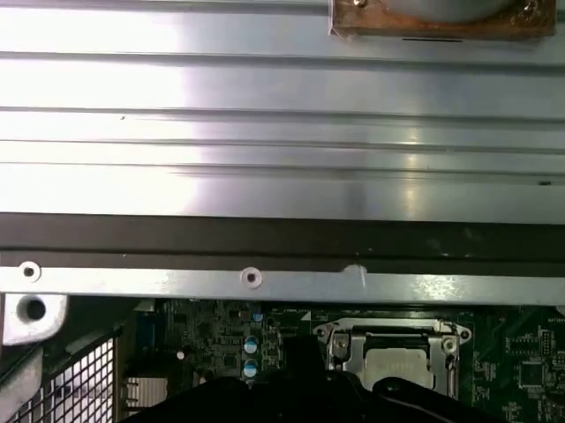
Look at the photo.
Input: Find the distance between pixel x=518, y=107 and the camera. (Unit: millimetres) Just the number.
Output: 252
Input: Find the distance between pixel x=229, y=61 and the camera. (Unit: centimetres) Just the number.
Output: 24.9
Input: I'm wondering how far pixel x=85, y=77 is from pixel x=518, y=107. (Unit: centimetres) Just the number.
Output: 31.4
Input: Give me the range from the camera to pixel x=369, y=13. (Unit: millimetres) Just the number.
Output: 242
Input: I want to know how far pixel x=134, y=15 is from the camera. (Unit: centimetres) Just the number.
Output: 24.9
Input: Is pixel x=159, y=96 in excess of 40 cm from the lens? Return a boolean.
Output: false
